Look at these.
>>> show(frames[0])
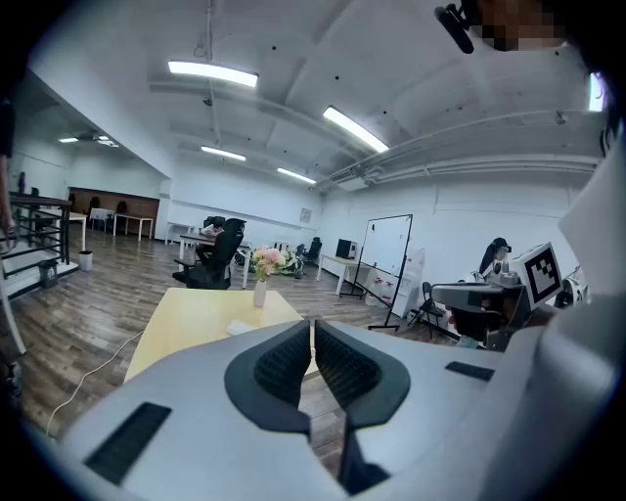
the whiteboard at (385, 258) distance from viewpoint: 7.8 ft
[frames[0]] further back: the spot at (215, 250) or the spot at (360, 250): the spot at (360, 250)
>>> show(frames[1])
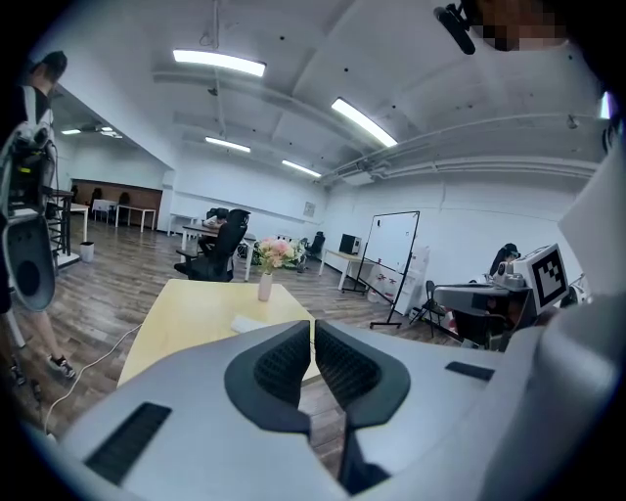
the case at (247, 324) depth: 1.5 ft
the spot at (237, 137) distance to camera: 11.1 ft
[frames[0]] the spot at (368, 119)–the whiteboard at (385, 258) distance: 8.5 ft
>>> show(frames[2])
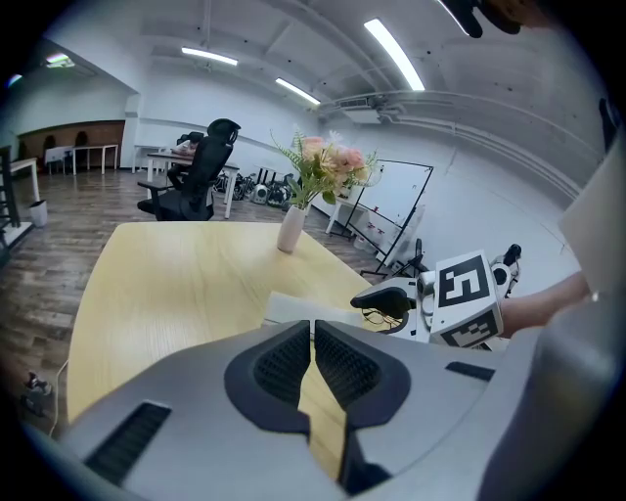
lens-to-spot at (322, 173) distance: 0.9 ft
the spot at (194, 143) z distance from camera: 5.6 ft
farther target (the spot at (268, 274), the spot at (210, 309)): the spot at (268, 274)
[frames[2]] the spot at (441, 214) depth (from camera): 7.5 ft
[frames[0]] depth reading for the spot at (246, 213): 16.4 ft
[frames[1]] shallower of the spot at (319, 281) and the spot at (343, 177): the spot at (319, 281)
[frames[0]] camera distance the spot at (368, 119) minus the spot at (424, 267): -1.6 ft
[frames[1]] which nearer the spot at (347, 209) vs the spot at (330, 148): the spot at (330, 148)
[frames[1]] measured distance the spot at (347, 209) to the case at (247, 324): 17.1 ft
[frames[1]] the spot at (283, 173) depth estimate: 17.5 ft
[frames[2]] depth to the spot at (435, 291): 0.4 ft
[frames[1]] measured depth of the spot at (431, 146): 7.5 ft
